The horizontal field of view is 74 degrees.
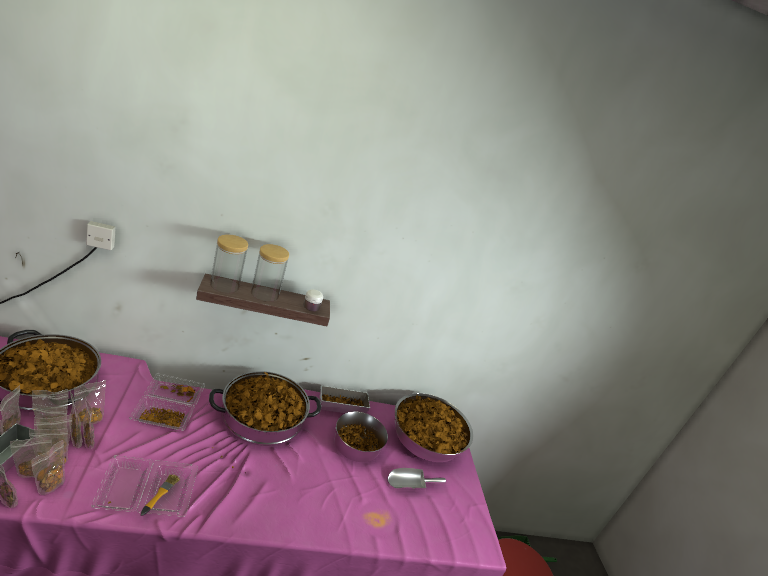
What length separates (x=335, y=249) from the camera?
183.7 cm

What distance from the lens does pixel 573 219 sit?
1865 millimetres

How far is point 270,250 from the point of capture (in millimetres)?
1739

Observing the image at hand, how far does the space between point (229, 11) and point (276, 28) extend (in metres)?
0.13

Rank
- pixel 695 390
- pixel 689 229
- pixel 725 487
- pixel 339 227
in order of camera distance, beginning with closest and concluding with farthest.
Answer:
pixel 339 227 < pixel 689 229 < pixel 725 487 < pixel 695 390

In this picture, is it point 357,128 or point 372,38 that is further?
point 357,128

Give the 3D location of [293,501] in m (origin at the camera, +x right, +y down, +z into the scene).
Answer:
(-0.290, 0.683, 1.640)

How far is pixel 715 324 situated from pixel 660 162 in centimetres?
83.4

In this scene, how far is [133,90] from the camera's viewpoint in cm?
152.0

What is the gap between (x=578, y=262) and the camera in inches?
77.09

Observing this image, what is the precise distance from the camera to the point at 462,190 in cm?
177.0

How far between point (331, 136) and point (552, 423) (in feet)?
5.38

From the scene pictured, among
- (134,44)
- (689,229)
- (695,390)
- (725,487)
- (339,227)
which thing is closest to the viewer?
(134,44)

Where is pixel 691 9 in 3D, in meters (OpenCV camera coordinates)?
(0.931, -0.843, 1.551)

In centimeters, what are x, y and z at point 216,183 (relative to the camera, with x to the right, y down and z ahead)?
(-54.9, -34.3, 168.0)

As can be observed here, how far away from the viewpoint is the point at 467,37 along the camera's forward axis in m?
1.53

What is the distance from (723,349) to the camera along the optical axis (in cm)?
224.8

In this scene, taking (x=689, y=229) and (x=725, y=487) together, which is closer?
(x=689, y=229)

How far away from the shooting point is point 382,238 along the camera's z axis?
72.15 inches

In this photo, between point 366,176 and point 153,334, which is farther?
point 153,334

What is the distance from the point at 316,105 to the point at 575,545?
2660mm

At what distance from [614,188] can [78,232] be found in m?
1.85

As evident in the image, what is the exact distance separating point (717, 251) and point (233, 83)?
1867 millimetres
